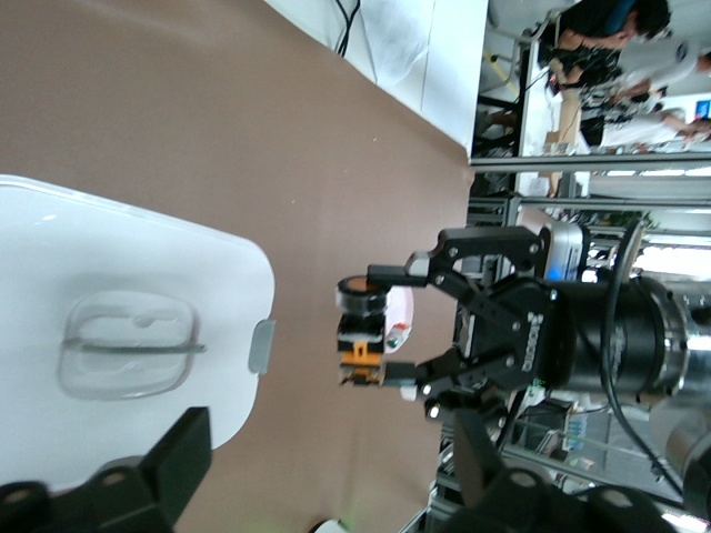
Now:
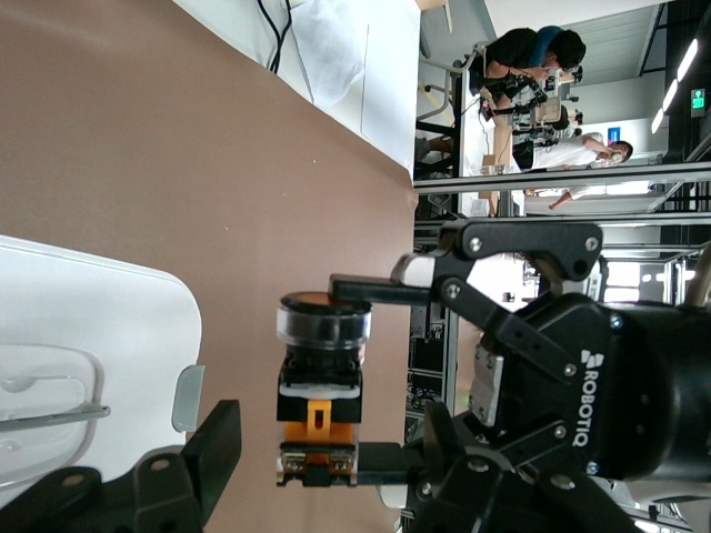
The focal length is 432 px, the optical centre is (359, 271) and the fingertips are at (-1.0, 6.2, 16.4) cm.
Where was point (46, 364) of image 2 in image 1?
[160, 309]
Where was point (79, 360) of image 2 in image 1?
[183, 307]
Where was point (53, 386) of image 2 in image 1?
[165, 326]
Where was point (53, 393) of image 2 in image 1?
[165, 331]
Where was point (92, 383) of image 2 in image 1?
[191, 326]
